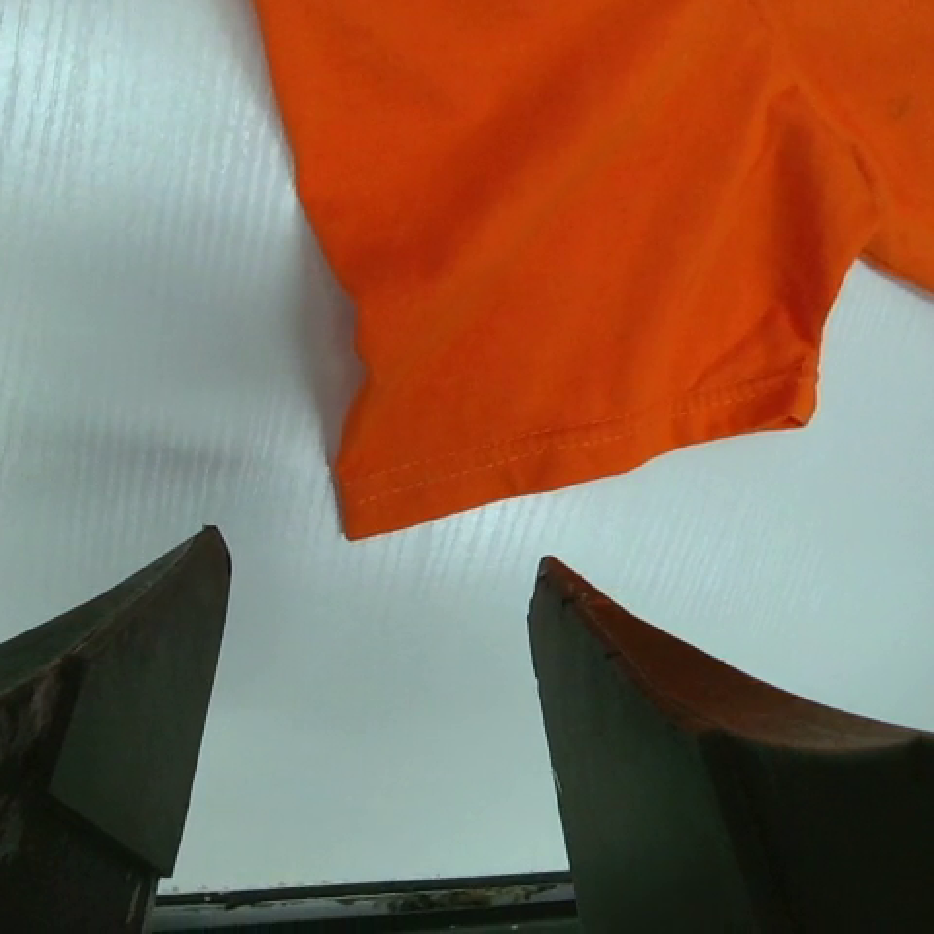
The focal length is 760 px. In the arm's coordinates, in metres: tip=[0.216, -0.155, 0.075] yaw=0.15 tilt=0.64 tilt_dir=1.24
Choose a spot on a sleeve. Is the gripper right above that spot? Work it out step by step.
Sleeve: pixel (588, 290)
Where the gripper would land: (298, 479)
Gap right in the image: about 0.082 m
Gap up in the image: about 0.047 m
Image right, in the arm's axes = (cos(yaw), sin(yaw)) = (cos(0.15), sin(0.15)) = (0.989, 0.149)
Image up, in the arm's axes = (-sin(yaw), cos(yaw)) = (-0.149, 0.989)
Move = gap right * image right + gap up * image up = 0.082 * (0.989, 0.149) + 0.047 * (-0.149, 0.989) = (0.074, 0.059) m
Target = tip + move = (0.216, -0.155) + (0.074, 0.059) = (0.290, -0.096) m
Distance to move = sqrt(0.074^2 + 0.059^2) = 0.095 m
Lined up (within 0.02 m)? 0.095 >= 0.02, so no
